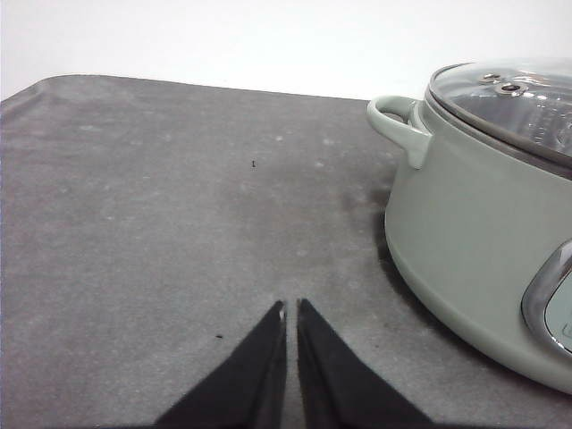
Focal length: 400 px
Q: The point at (242, 150) to the steamer at (483, 232), how far? I need it in centimeters.
A: Looks like 33.4 centimeters.
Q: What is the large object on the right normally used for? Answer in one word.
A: Cooking
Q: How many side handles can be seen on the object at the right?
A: One side handle can be seen.
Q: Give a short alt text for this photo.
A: Pale green cooking pot on a dark tabletop
Q: I want the one farther from the camera, the point at (242, 150) or the steamer at (483, 232).
A: The point at (242, 150) is further away.
